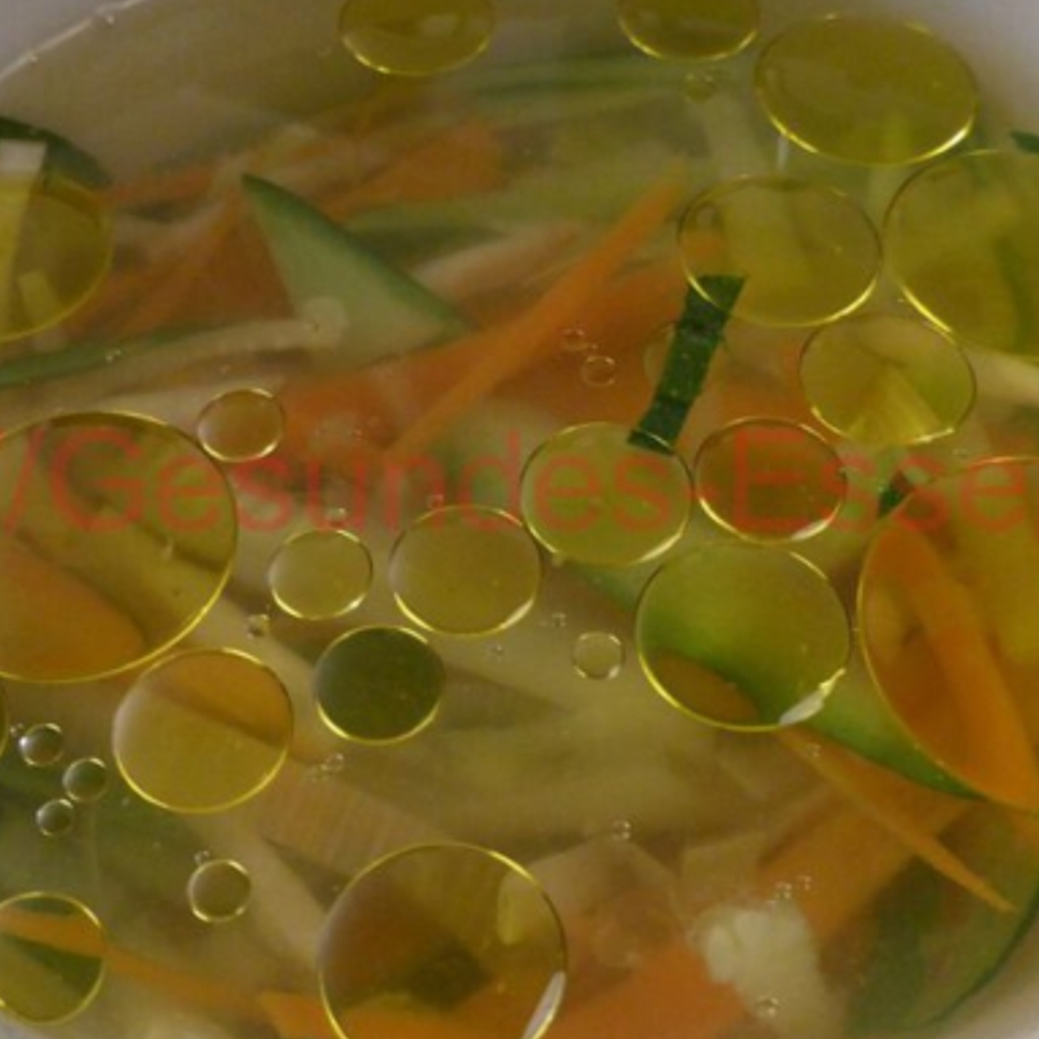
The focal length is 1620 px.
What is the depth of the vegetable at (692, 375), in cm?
16.8
